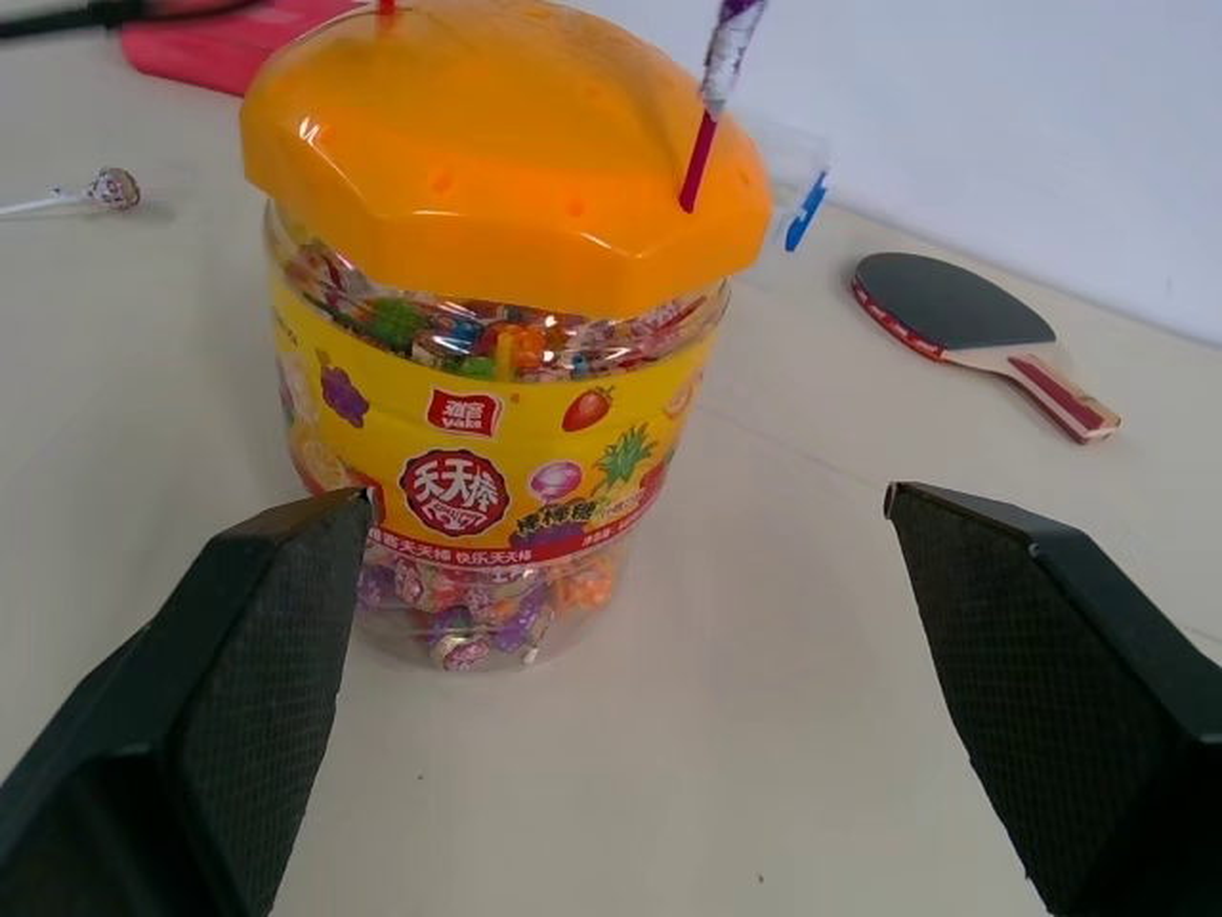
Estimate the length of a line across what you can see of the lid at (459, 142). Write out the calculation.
True size ≈ 12.6 cm
Endpoints: (243, 110), (768, 188)
Size in the image = √((768 - 243)² + (188 - 110)²) = 531 px
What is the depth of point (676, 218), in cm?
16.5
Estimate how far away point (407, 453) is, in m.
0.197
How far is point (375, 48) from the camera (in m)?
0.171
